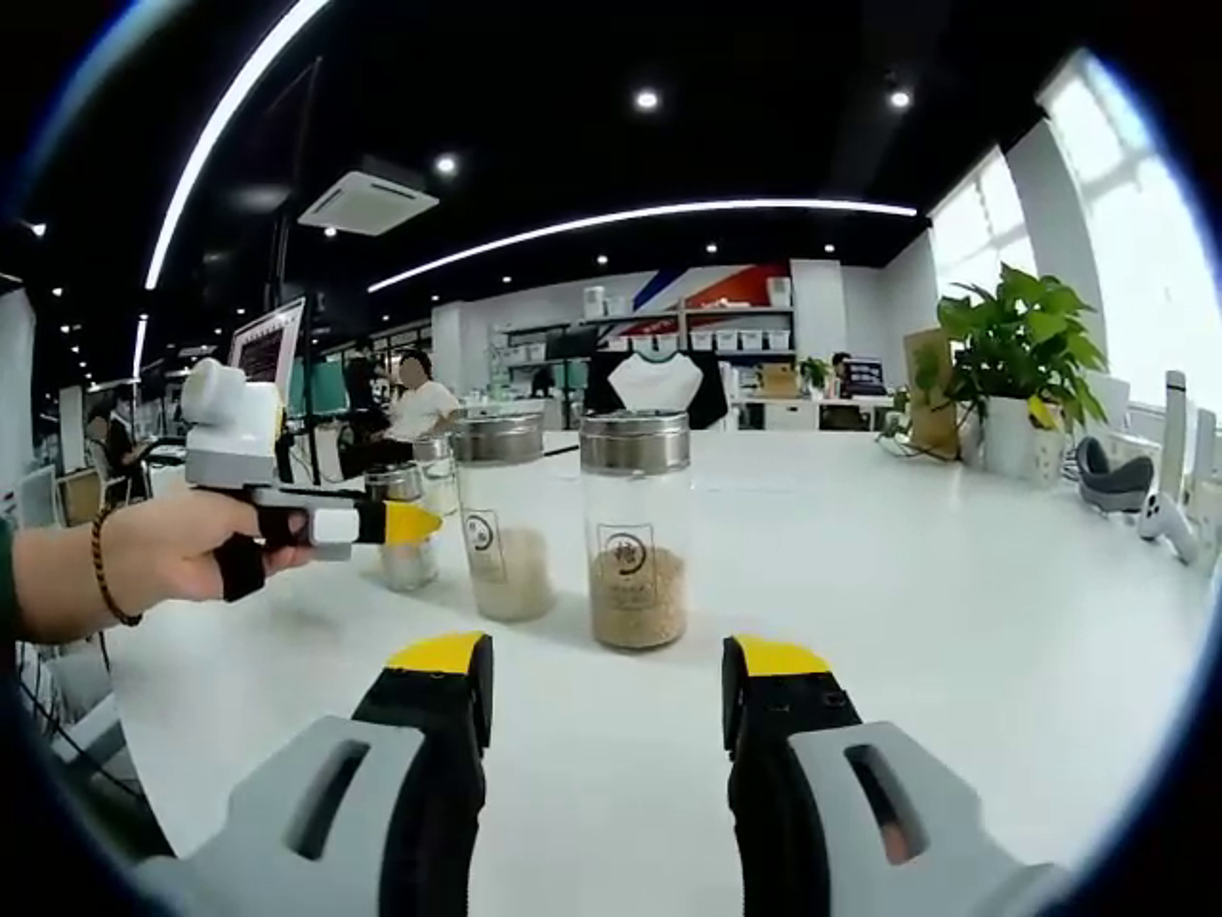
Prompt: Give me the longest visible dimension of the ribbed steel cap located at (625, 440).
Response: 49 millimetres end to end.

